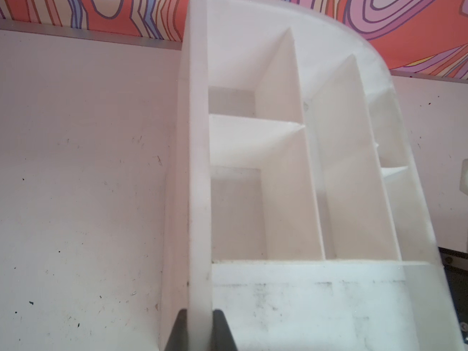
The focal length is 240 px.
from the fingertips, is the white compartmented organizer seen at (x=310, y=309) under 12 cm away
yes
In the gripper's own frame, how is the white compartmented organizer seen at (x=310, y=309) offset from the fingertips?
right 6.9 cm, down 4.2 cm and forward 3.9 cm
